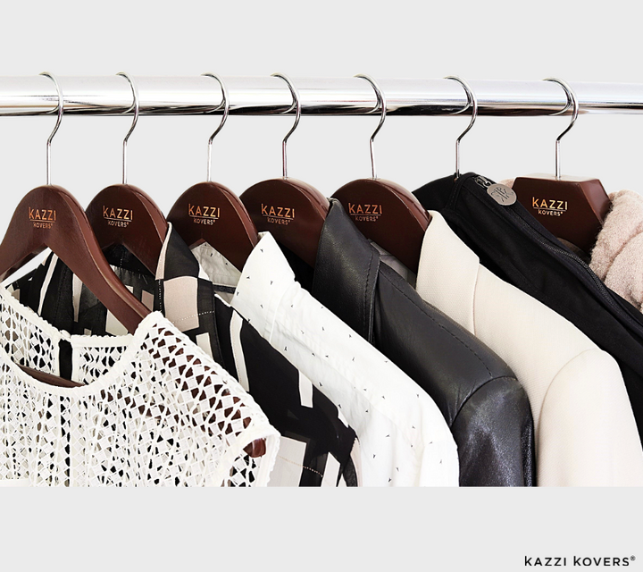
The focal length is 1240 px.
Prompt: Find the distance between the wooden hanger seen at x=129, y=213 and the hanger hook curve seen at x=57, y=121.
Response: About 3.7in, straight-line.

Prompt: What's the depth of the metal hanger hook seen at x=134, y=120 in this frame?
Response: It's 39.1in away.

Prompt: How far apart, point to point, are the metal hanger hook seen at x=134, y=120 and the black and white striped garment seen at x=223, y=341?
Response: It's about 7.7in.

Prompt: Please report the distance between the lens and the black and white striped garment seen at x=223, y=341.
Response: 37.4in or so.

Prompt: I want to know how far the wooden hanger seen at x=129, y=213 is from the camera.
Response: It's about 39.6in away.

Prompt: From where this photo was taken, how far away is the leather sleeve seen at x=459, y=384?
Response: Close to 36.4in.

